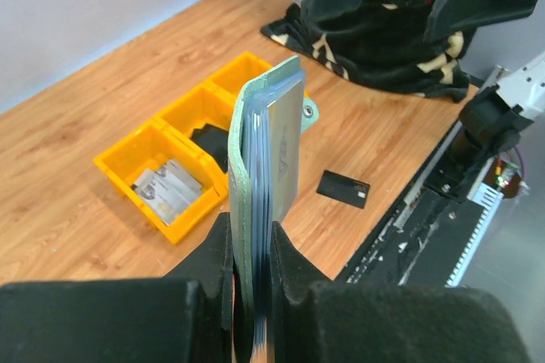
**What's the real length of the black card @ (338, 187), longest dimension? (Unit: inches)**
3 inches

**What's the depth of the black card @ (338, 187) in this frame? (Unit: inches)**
23 inches

